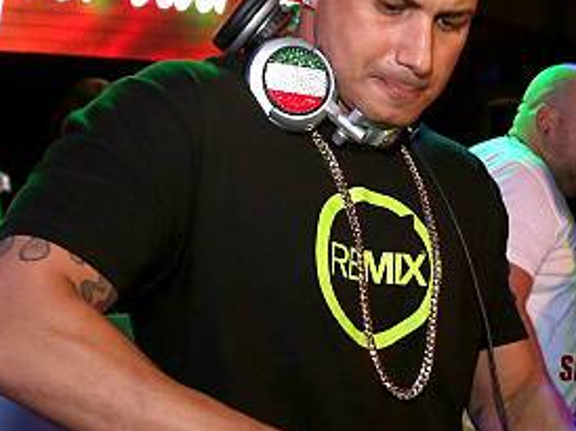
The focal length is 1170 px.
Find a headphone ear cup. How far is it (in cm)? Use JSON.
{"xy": [291, 83], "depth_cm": 118.3}
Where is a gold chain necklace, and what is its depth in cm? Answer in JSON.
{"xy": [364, 274], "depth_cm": 132.4}
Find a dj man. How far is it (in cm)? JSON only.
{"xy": [289, 244], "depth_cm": 131.0}
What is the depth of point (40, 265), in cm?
112.2
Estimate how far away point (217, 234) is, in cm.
129.6
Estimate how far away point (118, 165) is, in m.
1.21
